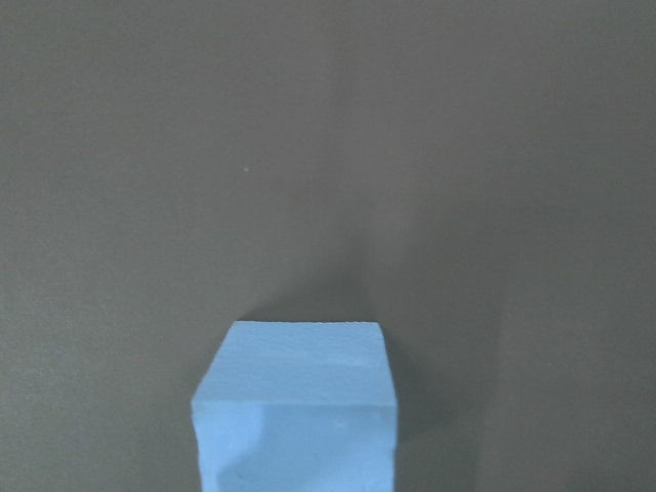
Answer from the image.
range pixel (162, 179) to pixel (476, 468) (cm): 18.1
pixel (265, 147) depth (from camera) (cm): 18.0
pixel (162, 179) distance from lens (cm): 18.3
camera range to pixel (198, 283) (cm): 19.3
pixel (476, 468) camera distance (cm): 21.0
pixel (507, 235) z distance from camera (cm): 18.6
pixel (178, 166) distance from lens (cm): 18.2
